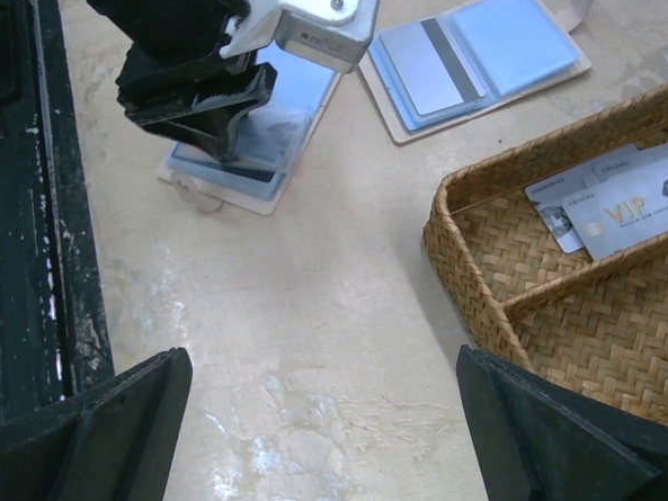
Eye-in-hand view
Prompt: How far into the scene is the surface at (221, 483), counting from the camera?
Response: approx. 29.8 centimetres

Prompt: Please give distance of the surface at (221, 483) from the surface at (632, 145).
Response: approx. 35.6 centimetres

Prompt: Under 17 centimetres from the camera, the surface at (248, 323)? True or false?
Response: false

